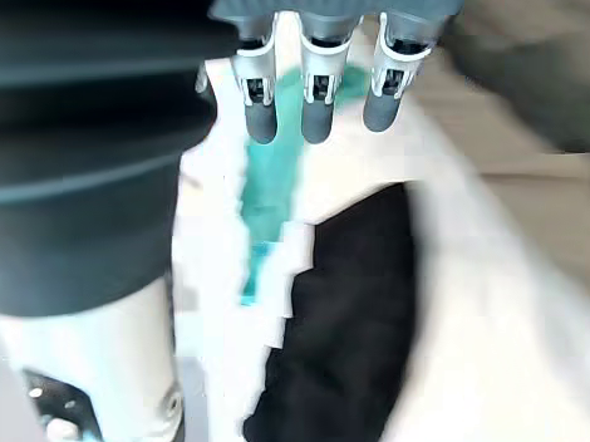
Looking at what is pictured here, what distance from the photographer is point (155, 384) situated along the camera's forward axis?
0.112m

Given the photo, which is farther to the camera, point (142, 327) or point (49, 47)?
point (142, 327)

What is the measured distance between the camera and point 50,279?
0.075 meters

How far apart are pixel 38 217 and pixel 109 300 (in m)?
0.026

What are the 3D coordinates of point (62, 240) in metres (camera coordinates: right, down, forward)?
(-0.043, 0.004, 0.070)

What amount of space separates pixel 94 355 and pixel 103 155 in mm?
57

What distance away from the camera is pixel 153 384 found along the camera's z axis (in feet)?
0.366

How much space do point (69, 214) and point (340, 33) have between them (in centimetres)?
10.7

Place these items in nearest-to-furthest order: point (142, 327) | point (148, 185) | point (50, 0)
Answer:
point (50, 0) < point (148, 185) < point (142, 327)

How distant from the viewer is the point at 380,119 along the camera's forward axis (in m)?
0.168

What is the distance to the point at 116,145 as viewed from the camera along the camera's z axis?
0.202 feet

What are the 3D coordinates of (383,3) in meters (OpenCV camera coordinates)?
(0.017, -0.042, 0.074)

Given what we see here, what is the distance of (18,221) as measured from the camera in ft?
0.214

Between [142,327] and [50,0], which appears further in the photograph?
[142,327]

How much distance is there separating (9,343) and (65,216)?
4.5cm

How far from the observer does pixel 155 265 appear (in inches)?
3.44

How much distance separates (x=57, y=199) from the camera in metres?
0.065

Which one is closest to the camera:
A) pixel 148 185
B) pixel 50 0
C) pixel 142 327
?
pixel 50 0

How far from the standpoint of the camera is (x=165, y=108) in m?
0.066

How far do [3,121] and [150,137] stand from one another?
0.066 feet

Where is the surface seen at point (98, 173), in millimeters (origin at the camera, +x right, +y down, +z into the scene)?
(-33, -8, 63)

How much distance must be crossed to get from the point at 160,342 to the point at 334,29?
0.368 ft

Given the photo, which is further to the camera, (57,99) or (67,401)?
(67,401)
